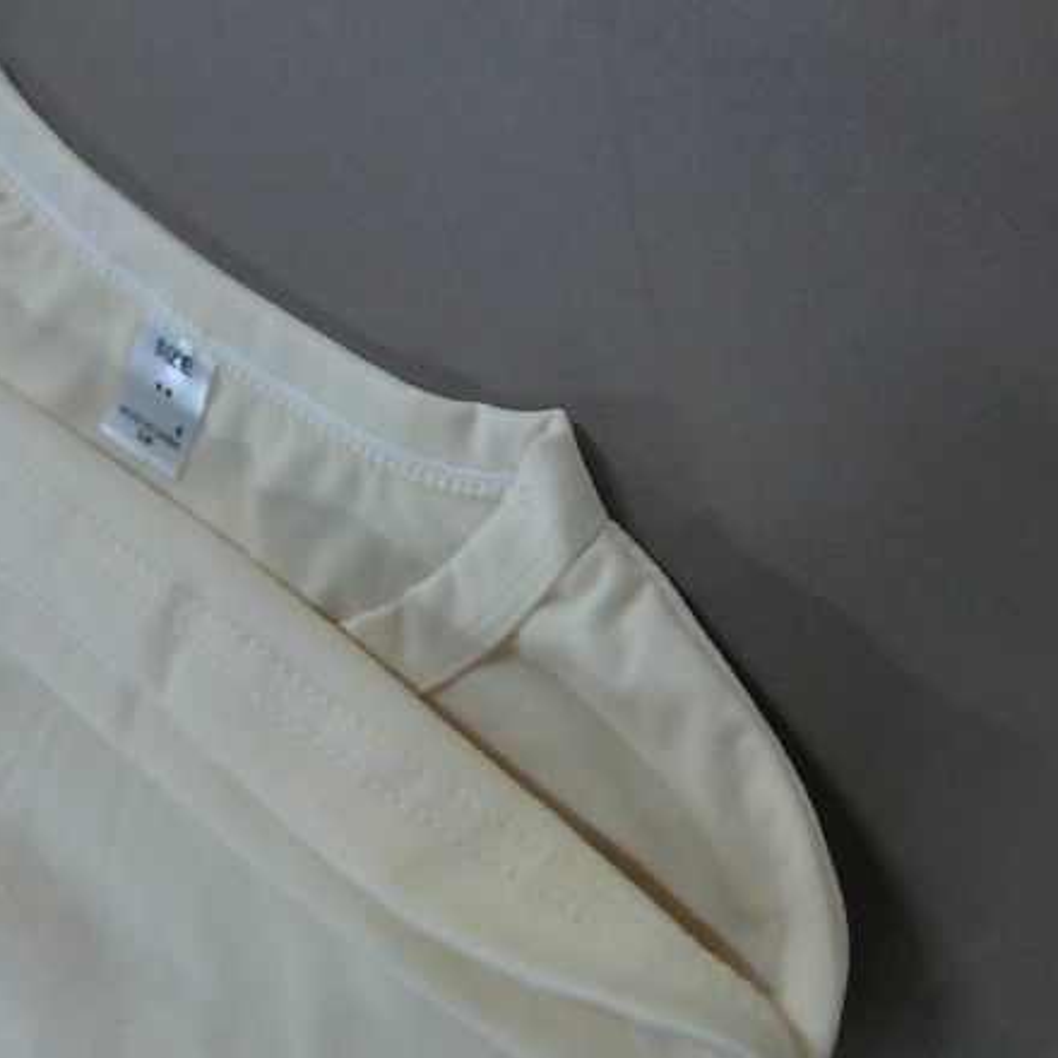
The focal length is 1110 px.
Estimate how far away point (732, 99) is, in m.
0.189
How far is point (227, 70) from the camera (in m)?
0.224
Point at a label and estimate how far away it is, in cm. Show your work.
Pixel: (152, 419)
Edge pixels: (138, 455), (187, 340)
Span in the image = sqrt((187 - 138)^2 + (455 - 340)^2) = 125 px
Physical span: about 2.8 cm
Distance = focal length * physical span / span in the image = 1110 * 2.8 / 125 = 24.9 cm
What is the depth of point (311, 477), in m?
0.226
